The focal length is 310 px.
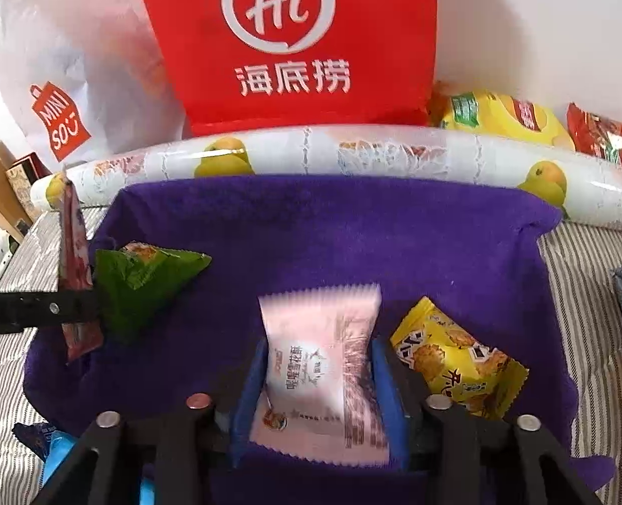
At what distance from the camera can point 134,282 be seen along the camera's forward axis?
16.9cm

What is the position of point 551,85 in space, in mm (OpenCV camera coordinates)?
(276, -199, 237)

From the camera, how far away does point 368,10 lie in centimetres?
16.0

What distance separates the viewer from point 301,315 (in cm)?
11.7

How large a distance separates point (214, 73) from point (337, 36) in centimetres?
10.8

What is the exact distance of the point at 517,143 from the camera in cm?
18.2

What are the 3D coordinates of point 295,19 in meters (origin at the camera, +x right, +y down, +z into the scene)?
(-0.012, -0.165, 0.173)

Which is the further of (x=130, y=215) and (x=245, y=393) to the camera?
(x=130, y=215)

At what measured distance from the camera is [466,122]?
232 millimetres

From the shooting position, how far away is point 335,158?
20.7cm

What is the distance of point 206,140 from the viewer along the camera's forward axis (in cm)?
22.6

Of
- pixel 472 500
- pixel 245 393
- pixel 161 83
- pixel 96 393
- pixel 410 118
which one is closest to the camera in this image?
pixel 472 500

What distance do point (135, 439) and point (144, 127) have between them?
0.300 meters

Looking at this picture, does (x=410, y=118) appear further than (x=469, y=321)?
Yes

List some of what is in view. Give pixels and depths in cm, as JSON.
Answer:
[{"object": "purple cloth", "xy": [338, 233], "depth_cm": 21.7}, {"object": "red bag", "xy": [283, 23], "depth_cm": 17.8}]

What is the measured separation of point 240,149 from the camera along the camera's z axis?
0.713 ft

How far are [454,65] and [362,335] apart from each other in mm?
313

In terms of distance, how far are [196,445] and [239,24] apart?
0.251 metres
